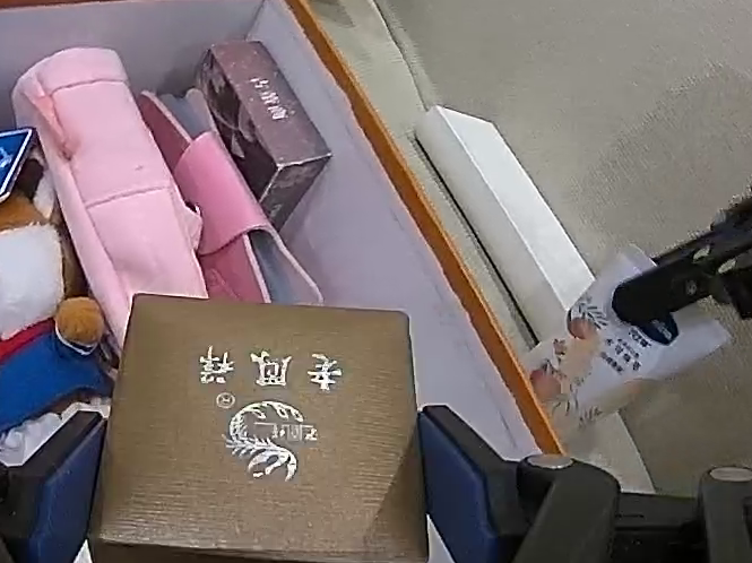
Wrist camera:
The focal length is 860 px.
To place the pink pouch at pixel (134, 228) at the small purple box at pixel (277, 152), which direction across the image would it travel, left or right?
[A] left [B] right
B
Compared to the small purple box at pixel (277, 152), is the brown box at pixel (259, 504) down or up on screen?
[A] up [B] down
B
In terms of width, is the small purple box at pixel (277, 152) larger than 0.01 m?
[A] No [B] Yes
B
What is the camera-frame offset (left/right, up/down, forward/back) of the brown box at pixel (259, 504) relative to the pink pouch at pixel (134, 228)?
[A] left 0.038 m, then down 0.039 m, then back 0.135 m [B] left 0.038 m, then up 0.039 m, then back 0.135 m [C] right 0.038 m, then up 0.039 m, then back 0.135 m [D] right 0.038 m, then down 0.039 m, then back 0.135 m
D
